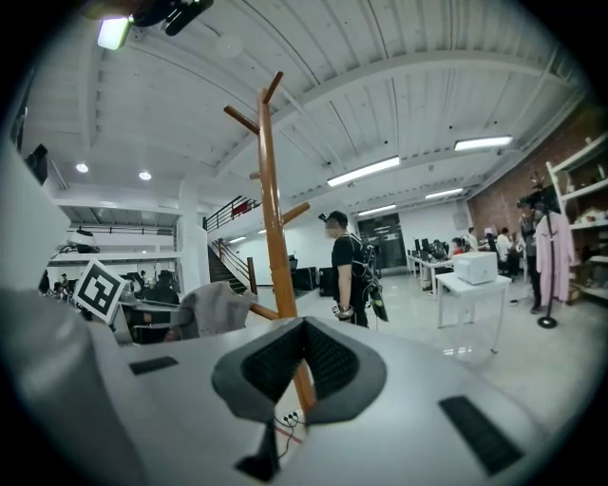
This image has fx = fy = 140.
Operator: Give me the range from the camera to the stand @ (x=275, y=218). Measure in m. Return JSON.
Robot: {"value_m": 0.23}
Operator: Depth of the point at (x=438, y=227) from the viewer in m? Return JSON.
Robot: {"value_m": 3.69}
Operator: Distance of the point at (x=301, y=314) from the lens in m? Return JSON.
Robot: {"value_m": 3.01}
